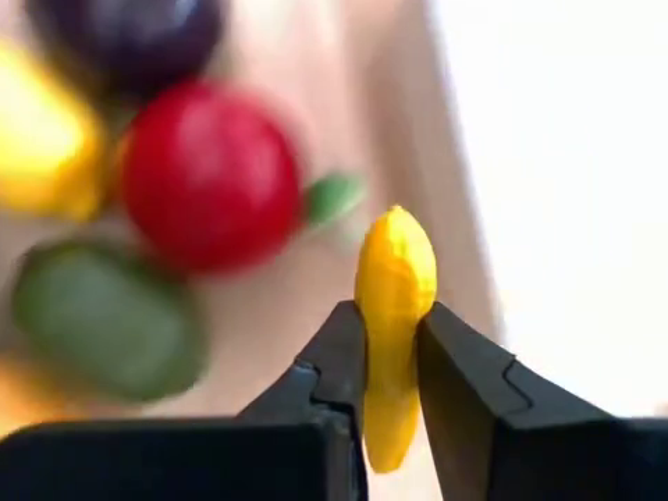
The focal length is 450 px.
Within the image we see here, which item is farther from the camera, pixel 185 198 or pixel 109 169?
pixel 109 169

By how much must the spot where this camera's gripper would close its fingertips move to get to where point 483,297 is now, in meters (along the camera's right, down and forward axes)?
(0.036, -0.004, 0.037)

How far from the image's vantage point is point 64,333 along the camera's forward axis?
151mm

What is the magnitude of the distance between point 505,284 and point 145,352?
12.0 cm

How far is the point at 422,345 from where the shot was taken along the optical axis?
0.094m

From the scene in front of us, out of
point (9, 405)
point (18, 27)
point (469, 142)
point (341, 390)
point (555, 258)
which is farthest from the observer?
point (555, 258)

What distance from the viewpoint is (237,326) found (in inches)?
8.01

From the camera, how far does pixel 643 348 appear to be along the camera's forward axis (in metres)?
0.208

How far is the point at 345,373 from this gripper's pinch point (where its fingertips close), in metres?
0.039

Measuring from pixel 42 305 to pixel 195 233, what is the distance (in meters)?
0.056

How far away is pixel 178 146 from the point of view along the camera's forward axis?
0.144 meters

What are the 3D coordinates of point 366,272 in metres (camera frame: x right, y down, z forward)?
(0.007, 0.005, 0.100)

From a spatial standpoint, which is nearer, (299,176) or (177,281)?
(299,176)

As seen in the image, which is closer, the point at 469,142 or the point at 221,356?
the point at 469,142

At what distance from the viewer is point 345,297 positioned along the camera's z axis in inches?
8.27

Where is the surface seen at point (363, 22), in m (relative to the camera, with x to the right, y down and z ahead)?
(0.014, -0.104, 0.208)

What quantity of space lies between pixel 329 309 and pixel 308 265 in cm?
2.3

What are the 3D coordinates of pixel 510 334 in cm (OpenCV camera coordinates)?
(5.3, 2.5, 13.5)

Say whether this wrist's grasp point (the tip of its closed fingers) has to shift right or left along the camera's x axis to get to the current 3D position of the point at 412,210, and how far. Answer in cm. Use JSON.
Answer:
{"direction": "right", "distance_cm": 2.4}

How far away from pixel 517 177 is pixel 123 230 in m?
0.181

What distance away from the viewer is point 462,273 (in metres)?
0.161

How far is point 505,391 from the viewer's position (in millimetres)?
65

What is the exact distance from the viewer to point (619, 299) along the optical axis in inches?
8.86

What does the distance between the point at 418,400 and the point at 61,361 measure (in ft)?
0.394

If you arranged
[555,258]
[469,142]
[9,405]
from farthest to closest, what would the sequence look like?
[555,258], [9,405], [469,142]

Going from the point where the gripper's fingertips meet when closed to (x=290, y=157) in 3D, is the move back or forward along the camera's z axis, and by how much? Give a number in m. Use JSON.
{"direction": "forward", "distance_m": 0.045}
